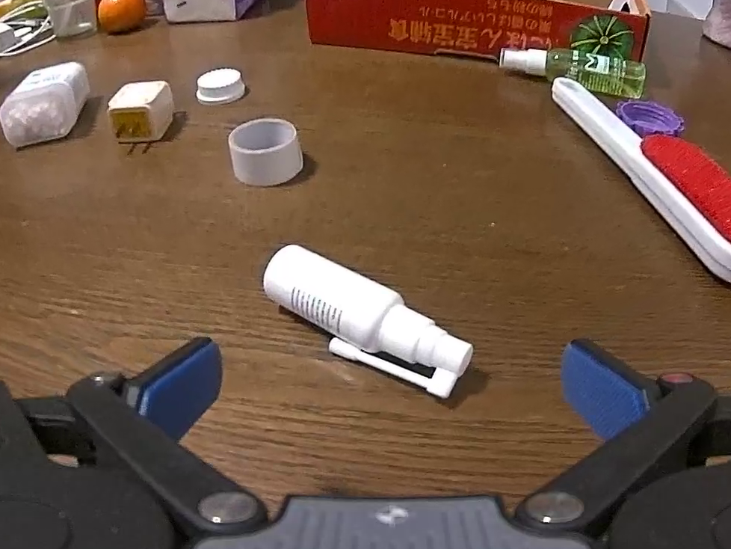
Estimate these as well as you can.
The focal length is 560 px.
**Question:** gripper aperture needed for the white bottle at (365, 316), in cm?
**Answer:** 3.5 centimetres.

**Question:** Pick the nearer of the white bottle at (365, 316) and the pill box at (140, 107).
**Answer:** The white bottle.

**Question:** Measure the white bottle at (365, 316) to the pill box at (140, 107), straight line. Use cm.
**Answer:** 25.6 centimetres.

